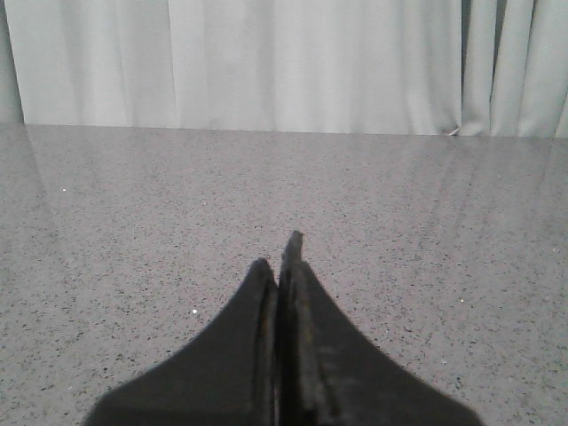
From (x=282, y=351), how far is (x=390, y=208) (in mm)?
462

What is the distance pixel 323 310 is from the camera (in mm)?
87

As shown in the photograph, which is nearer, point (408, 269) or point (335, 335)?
point (335, 335)

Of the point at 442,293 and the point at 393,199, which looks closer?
the point at 442,293

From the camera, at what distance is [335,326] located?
0.266ft

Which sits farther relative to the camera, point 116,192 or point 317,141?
point 317,141

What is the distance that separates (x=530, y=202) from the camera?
1.829 feet

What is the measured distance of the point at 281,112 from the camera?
81.4 cm

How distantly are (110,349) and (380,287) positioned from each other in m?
0.228

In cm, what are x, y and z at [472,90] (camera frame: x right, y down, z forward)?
(33.4, -18.3, 77.9)

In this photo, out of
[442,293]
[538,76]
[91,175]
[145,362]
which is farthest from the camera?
[538,76]

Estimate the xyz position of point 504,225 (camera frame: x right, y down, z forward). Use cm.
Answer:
(25.1, 3.7, 50.0)

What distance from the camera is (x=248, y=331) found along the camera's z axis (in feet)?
0.253

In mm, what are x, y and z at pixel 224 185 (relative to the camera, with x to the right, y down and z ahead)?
(-82, -11, 595)

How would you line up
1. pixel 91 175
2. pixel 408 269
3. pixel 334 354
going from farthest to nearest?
pixel 91 175, pixel 408 269, pixel 334 354

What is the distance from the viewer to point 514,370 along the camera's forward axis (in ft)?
1.014

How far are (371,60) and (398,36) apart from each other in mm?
59

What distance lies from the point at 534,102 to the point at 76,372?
0.819 metres

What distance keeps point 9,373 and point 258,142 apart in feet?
1.736

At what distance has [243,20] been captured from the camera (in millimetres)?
740

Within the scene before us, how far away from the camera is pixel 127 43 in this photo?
767 mm

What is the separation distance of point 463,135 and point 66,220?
0.680 metres

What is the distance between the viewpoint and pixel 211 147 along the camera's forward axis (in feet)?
2.409
